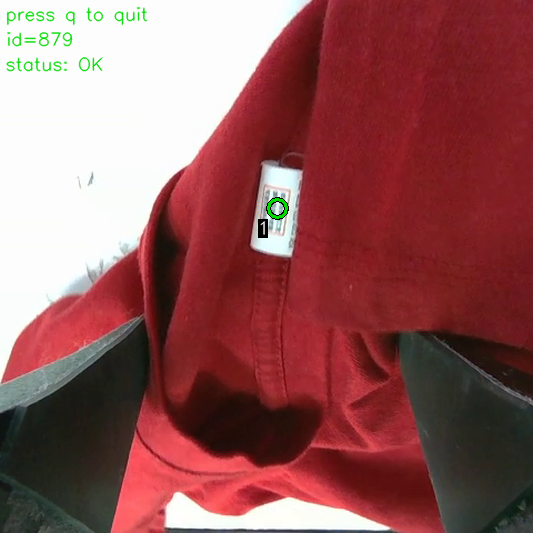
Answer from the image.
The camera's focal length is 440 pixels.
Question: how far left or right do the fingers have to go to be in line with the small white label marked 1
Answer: That's 1 mm to the right.

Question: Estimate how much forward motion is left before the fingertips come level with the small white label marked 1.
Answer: Around 9 mm to go.

